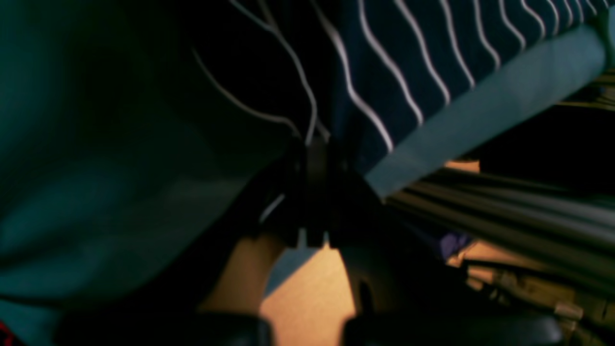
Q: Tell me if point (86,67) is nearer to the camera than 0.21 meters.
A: yes
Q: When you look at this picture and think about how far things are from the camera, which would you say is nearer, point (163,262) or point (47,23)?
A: point (47,23)
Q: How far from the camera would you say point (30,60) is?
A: around 0.094 meters
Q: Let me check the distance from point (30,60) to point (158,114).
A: around 0.044 meters
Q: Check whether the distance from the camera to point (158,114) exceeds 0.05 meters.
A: yes
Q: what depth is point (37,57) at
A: around 0.094 meters
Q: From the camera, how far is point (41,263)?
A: around 0.106 meters
